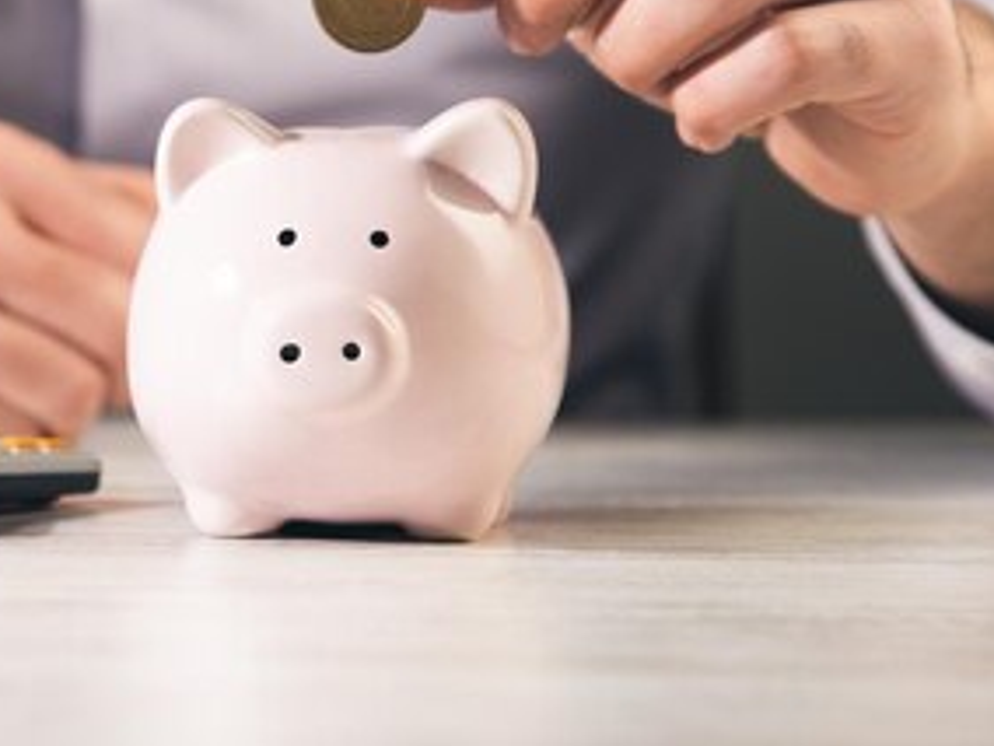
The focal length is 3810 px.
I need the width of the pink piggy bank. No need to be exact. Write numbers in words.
Eight centimetres.
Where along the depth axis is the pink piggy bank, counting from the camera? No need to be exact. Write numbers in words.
Seventy-one centimetres.
